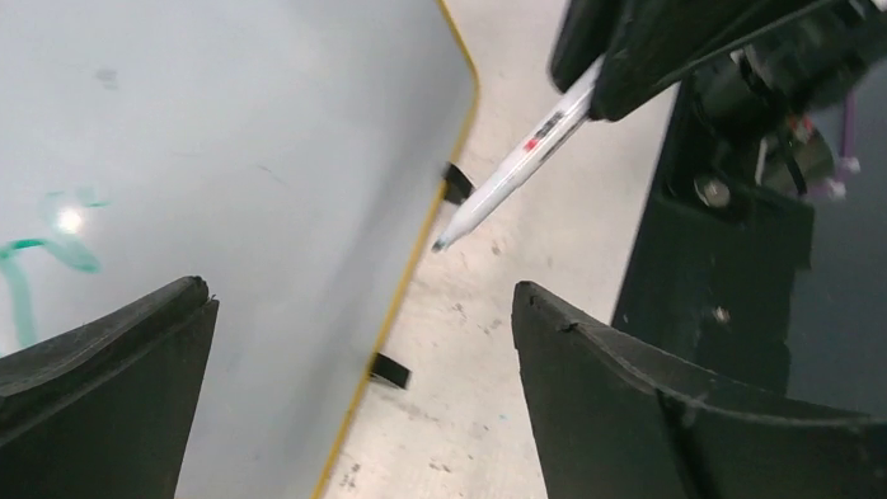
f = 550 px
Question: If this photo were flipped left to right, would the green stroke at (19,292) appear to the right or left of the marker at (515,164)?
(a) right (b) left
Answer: (a) right

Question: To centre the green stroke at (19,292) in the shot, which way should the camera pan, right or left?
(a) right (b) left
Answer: (b) left

